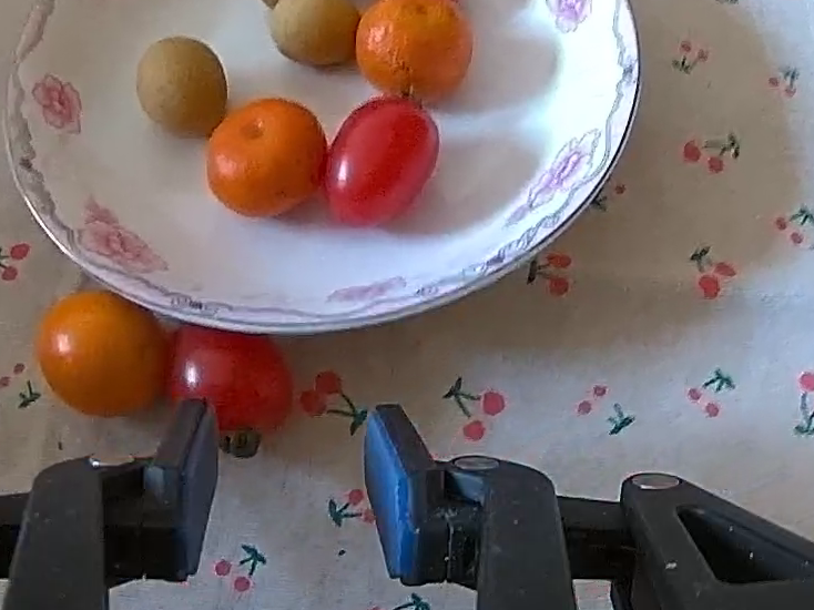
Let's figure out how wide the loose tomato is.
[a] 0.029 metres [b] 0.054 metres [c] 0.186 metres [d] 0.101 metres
a

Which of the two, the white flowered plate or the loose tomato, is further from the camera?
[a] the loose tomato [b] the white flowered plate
b

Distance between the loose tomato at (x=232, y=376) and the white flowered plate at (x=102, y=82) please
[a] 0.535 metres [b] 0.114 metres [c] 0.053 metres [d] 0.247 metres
b

